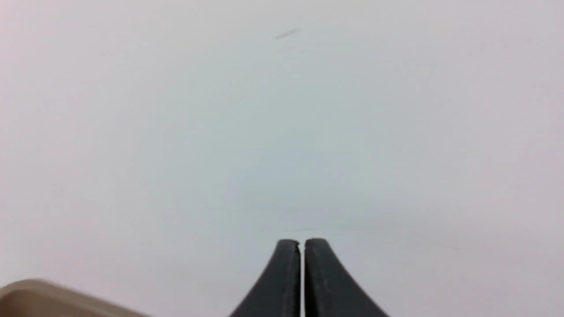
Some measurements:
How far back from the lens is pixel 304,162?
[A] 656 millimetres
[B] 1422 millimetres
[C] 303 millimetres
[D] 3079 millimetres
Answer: C
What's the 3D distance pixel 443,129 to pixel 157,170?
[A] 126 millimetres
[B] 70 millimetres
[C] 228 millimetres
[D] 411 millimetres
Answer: C
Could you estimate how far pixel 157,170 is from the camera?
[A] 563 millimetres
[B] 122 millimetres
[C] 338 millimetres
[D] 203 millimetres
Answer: C
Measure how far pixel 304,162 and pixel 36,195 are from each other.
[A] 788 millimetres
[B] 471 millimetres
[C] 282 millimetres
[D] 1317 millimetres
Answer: C
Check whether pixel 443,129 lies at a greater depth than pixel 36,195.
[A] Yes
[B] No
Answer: B
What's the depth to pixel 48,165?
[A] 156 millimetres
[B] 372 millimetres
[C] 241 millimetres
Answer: B
